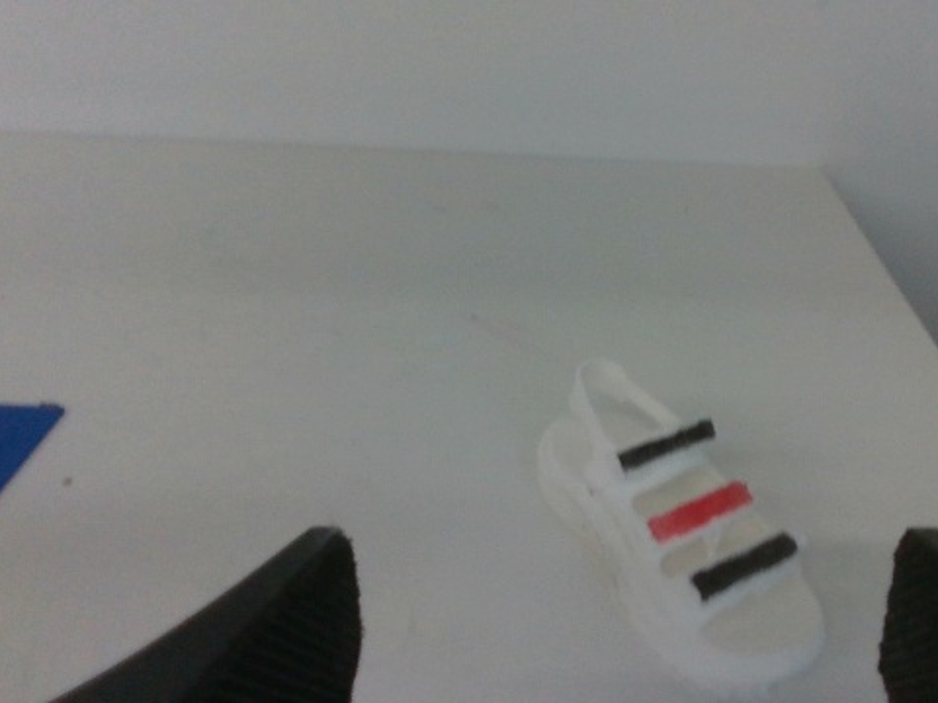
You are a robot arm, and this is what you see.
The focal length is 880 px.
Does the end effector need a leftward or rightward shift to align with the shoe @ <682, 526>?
right

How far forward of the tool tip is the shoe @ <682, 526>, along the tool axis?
0.146 meters

